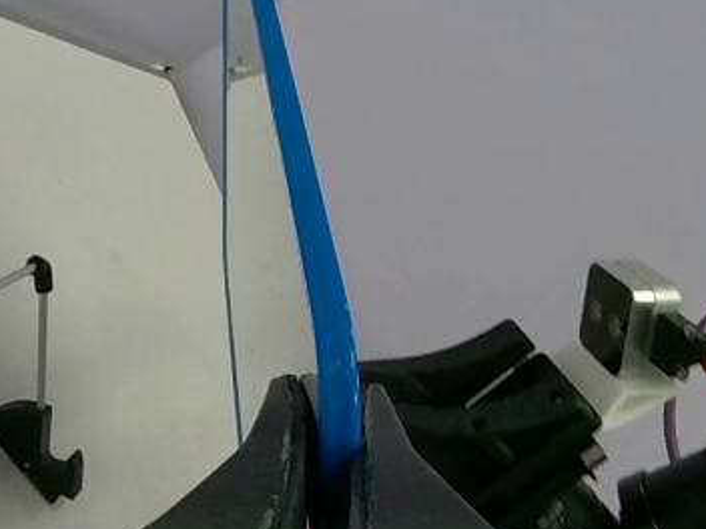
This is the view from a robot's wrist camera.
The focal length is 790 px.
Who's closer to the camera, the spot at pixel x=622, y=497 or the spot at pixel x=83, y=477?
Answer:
spot at pixel x=622, y=497
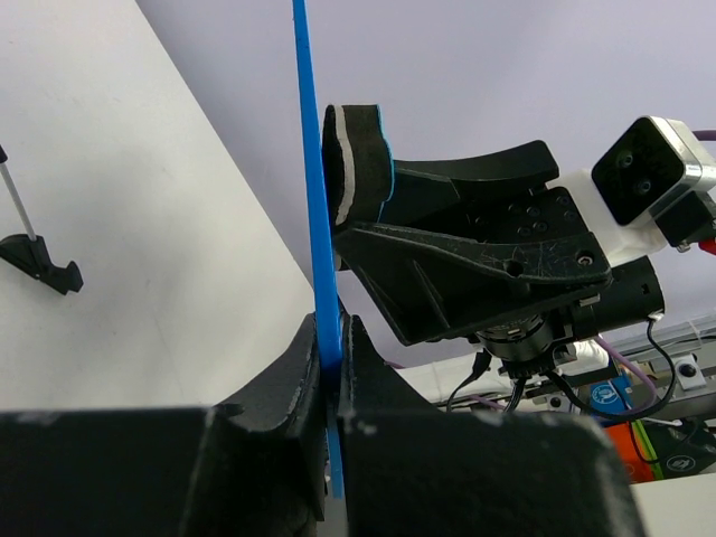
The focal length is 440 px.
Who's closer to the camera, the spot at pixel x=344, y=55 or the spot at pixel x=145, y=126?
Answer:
spot at pixel x=145, y=126
